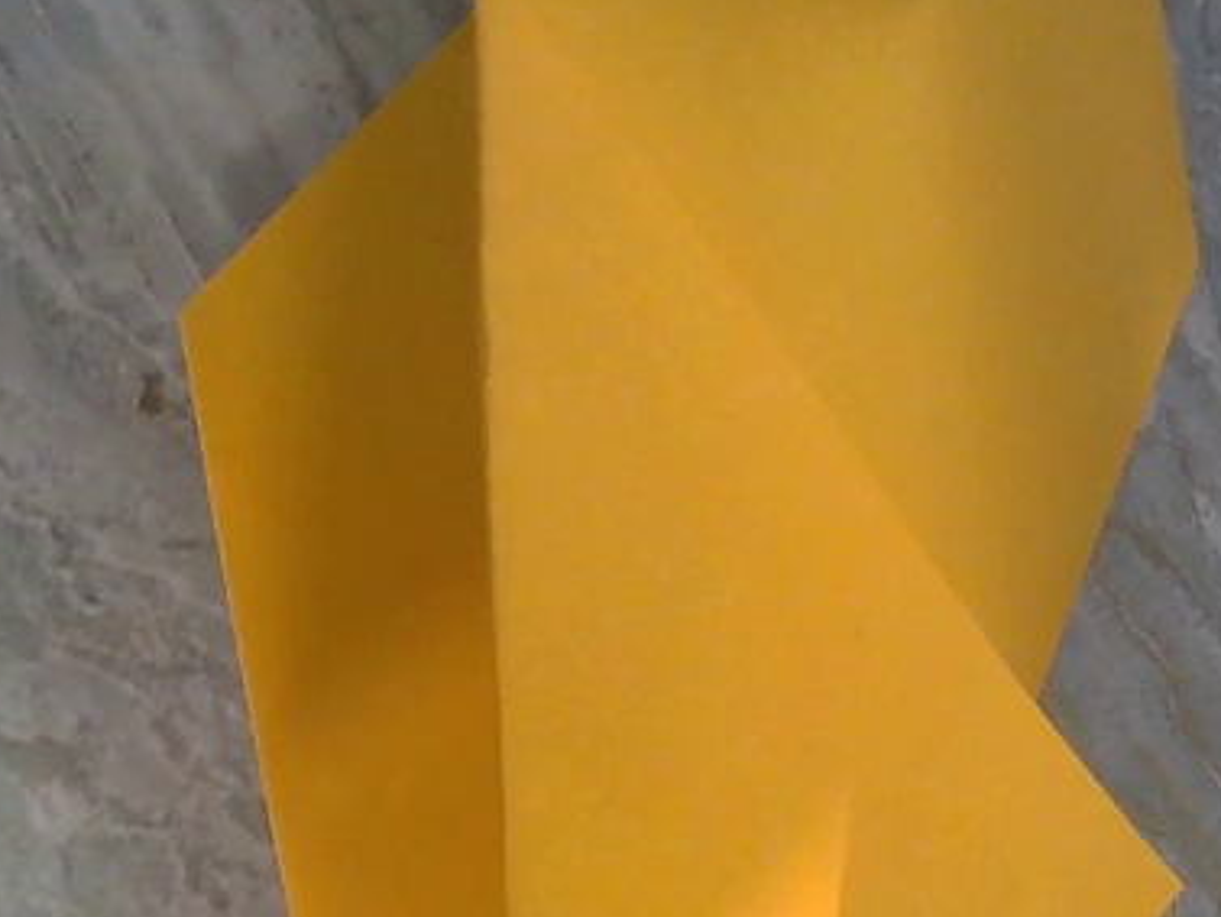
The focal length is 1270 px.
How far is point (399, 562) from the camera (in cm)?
10.5
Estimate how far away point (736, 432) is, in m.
0.086
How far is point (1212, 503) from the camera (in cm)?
16.6
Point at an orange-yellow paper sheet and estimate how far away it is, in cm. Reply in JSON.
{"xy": [668, 406], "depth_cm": 8.3}
